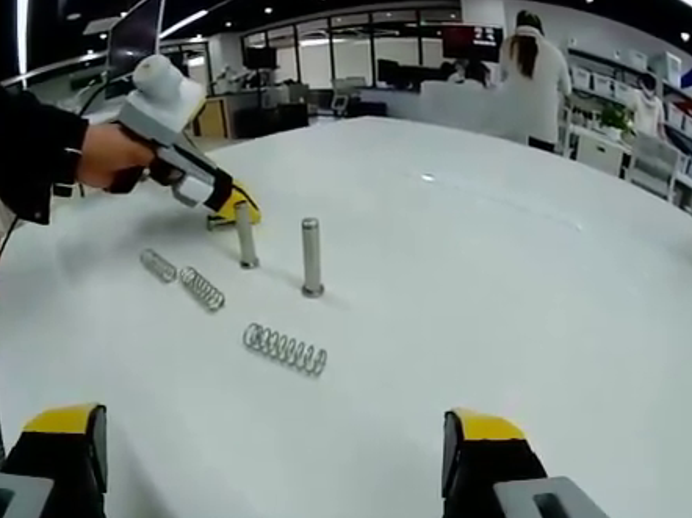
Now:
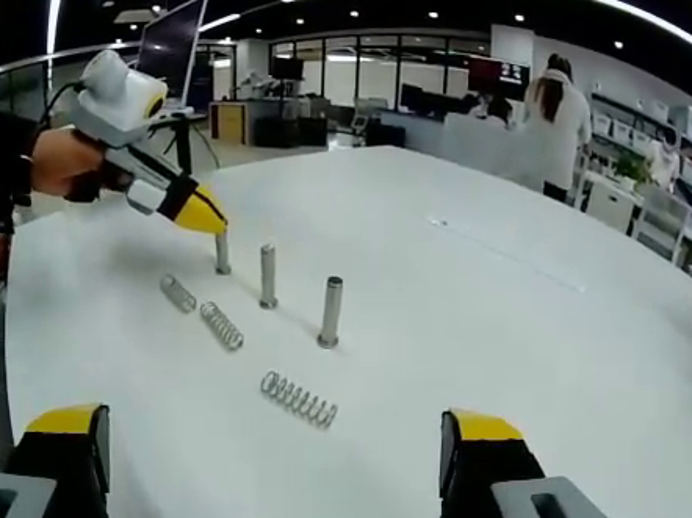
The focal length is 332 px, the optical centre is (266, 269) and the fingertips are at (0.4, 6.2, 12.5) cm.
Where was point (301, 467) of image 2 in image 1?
[291, 418]
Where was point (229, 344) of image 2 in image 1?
[210, 305]
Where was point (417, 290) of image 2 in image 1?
[404, 237]
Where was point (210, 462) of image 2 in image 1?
[196, 423]
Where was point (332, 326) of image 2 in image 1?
[315, 273]
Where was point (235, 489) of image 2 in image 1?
[223, 448]
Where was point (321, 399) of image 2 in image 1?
[308, 345]
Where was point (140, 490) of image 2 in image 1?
[136, 468]
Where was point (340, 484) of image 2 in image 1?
[336, 433]
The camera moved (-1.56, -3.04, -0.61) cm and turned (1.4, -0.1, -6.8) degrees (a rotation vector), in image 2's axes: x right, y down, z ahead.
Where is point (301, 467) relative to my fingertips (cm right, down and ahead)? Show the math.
In image 1: (291, 418)
Lens distortion: too large to triangulate
Estimated depth ≈ 16.5 cm
Right of the camera ≈ 2.0 cm
Down from the camera ≈ 11.3 cm
From the fingertips = (right, down, depth) - fingertips = (2.0, 11.3, 16.5) - (0.4, 6.2, 12.5) = (1.6, 5.1, 4.0) cm
If I closed now, would that point be between the fingertips? no
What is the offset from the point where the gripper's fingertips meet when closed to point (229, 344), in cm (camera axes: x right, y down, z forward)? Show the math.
In image 1: (210, 305)
Lens distortion: small
With the camera's turn undone = (210, 305) rotated by (-1.4, 0.1, 6.8) degrees = (206, 306)
Disparity in y = 306 - 344 = -38 px
Pixels from centre = 306 - 269 = 37 px
Depth = (focal length * move down - pixels from centre * move ahead) / disparity = (332 * (-3.04) - 37 * (-0.61)) / (-38) = (-1009.28 - (-22.57)) / (-38) = -986.71 / (-38) = 26.0 cm
Right of the camera ≈ -3.0 cm
Down from the camera ≈ 6.0 cm
From the fingertips = (right, down, depth) - fingertips = (-3.0, 6.0, 26.0) - (0.4, 6.2, 12.5) = (-3.4, -0.2, 13.5) cm
If I closed now, would that point be between the fingertips? no
